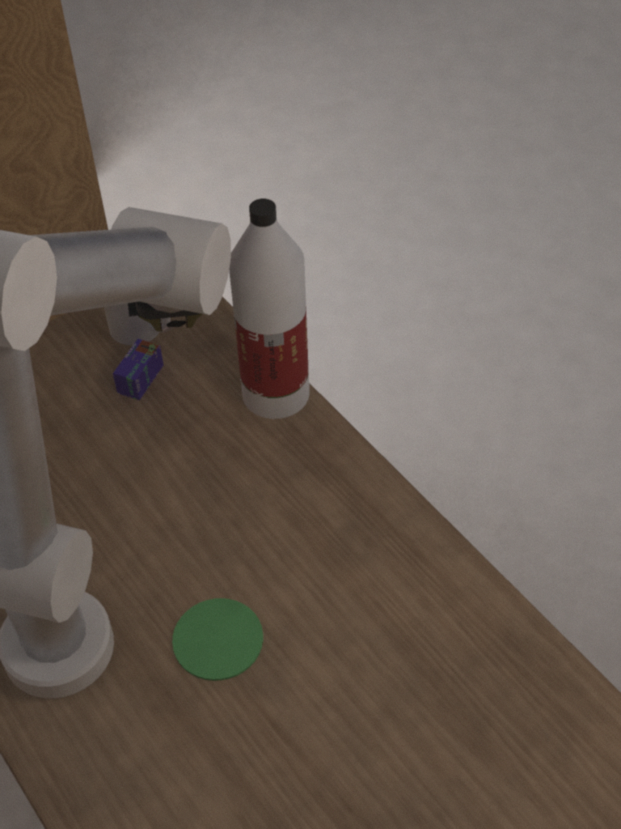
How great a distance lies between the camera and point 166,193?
2764mm

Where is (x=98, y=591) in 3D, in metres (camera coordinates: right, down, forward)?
(-0.243, 0.203, 1.310)

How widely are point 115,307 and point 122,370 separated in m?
0.092

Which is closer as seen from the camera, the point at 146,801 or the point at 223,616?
the point at 146,801

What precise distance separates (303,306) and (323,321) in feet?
3.665

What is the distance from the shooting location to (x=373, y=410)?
7.566ft

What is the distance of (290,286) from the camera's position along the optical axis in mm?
1305

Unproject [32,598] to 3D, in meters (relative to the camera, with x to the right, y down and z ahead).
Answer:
(-0.264, 0.175, 1.086)

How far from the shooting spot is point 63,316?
5.243 feet

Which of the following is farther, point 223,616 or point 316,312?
point 316,312

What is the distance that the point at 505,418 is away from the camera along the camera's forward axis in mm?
2283

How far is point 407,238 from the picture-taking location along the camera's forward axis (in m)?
2.637

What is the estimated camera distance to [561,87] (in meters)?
3.004

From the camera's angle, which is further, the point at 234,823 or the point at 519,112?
the point at 519,112

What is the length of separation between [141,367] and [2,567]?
0.447 m

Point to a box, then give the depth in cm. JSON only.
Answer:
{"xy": [138, 369], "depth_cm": 147.6}

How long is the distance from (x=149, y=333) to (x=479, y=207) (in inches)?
53.39

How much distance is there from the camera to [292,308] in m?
1.333
